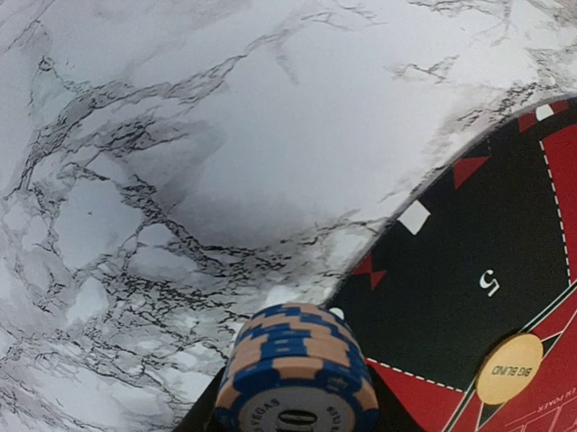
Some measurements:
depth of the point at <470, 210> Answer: I'd estimate 4.7 in.
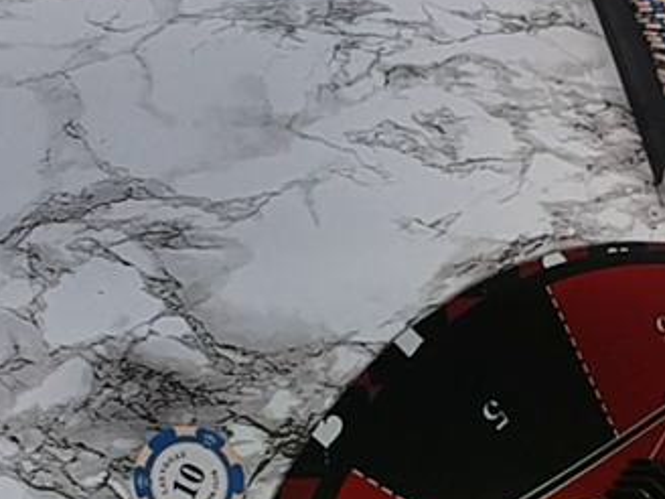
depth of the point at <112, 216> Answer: I'd estimate 13.0 in.
